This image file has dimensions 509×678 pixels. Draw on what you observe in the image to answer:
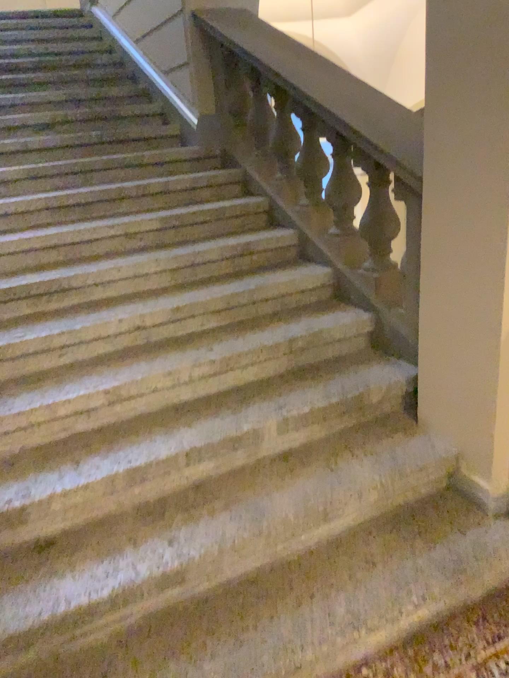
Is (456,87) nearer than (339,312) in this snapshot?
Yes

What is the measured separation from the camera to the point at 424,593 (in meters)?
1.66

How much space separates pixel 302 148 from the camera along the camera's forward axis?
2900 millimetres

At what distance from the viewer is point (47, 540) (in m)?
1.80

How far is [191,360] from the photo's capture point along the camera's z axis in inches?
89.6

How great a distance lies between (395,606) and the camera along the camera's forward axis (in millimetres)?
1625

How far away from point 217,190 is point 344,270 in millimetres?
1086

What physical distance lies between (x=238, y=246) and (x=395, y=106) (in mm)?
1035

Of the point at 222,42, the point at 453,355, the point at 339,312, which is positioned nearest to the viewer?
the point at 453,355

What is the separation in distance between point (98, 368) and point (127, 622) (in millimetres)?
1007

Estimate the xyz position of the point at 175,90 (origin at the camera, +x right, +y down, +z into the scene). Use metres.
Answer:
(-0.53, -1.63, 3.81)

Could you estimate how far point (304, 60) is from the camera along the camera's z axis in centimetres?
291

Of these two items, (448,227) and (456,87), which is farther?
(448,227)

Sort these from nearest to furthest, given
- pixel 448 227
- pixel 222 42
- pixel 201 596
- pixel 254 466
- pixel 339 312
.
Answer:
pixel 201 596
pixel 448 227
pixel 254 466
pixel 339 312
pixel 222 42

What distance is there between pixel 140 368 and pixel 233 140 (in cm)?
195

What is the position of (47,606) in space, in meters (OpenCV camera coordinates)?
(-0.56, 0.75, 1.54)

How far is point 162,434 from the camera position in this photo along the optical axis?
2.07m

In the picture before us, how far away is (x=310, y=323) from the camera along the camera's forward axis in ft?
8.38

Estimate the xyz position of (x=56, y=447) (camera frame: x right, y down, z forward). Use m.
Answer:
(-0.71, 0.42, 2.04)

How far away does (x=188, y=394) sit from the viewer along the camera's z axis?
2232 mm

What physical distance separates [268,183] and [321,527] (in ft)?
6.96

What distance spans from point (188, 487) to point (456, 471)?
3.12 feet

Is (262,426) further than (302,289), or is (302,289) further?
(302,289)
